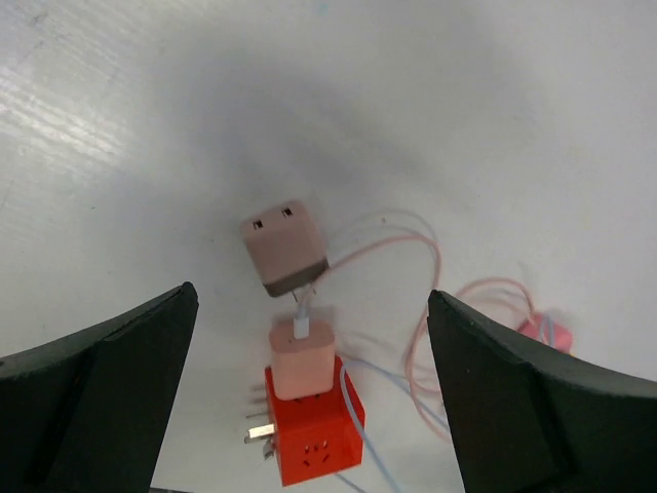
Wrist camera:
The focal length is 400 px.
Q1. Is the point at (235, 389) in excess of 20 in from the lens? (Y/N)
A1. N

Q2. 4 in: is the point at (41, 466) farther than that from the camera? (Y/N)
A2. N

Q3. Which is the far one, the point at (290, 235) or the point at (516, 230)?
A3. point at (516, 230)

Q4. Is the point at (394, 47) in front of the point at (511, 118), as seen from the camera? (Y/N)
A4. Y

Q5. How far is the point at (244, 65) to the point at (290, 235) in inches? Digits only.
A5. 3.6

Q6. What's the depth to the point at (244, 65) in inches? Digits only.
A6. 8.0

Q7. Please estimate how far the point at (511, 118) lies from the point at (516, 230). Answer in inches. Digits only.
A7. 3.5

Q8. how far the point at (394, 47) from the point at (41, 466)
Answer in inches. Digits only.
A8. 9.1

